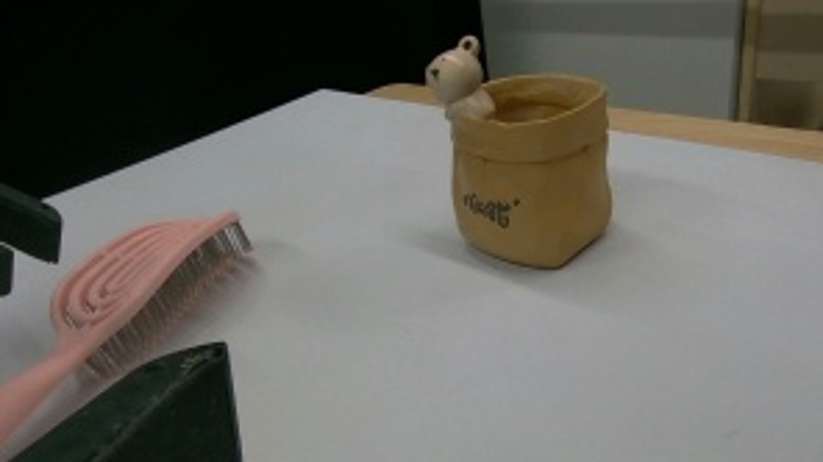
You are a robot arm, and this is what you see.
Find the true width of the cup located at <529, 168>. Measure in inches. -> 2.9
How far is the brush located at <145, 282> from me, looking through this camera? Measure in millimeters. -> 294
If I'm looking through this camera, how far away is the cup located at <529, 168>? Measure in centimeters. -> 27.4
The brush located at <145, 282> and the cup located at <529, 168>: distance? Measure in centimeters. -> 19.3
